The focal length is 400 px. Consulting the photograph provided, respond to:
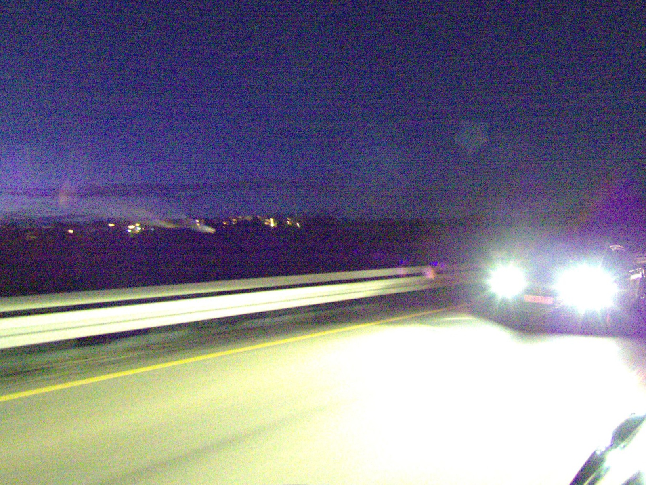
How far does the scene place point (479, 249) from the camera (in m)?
66.8

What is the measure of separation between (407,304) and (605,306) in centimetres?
370

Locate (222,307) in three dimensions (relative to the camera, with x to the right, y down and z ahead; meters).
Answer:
(-12.21, 7.54, 47.91)

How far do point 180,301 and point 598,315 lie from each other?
7.34m

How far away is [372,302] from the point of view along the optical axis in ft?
30.2

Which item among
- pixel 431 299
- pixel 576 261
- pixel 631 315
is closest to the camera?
pixel 631 315

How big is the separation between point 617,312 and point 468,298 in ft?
11.1

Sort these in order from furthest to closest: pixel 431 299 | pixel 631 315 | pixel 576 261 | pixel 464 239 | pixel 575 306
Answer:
pixel 464 239 → pixel 431 299 → pixel 576 261 → pixel 631 315 → pixel 575 306

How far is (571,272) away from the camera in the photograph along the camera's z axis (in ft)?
25.6

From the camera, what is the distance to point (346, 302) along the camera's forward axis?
954 centimetres

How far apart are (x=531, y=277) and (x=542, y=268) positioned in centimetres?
33

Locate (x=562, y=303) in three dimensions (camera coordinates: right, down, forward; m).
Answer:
(4.32, 1.06, 7.57)

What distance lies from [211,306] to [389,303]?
142 ft

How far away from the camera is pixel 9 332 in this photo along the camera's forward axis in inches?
2943

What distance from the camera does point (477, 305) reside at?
9.43 metres

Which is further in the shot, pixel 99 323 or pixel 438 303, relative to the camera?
pixel 99 323

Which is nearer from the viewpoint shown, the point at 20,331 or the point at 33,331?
the point at 33,331

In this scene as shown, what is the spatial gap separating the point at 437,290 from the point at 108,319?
6609 cm

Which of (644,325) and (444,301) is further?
(444,301)

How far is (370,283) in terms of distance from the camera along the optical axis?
8.32 metres

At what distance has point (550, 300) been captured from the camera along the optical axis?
24.8ft

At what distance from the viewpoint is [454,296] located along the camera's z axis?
11.0m

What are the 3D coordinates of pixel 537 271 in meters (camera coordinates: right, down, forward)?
(4.06, 0.53, 7.91)
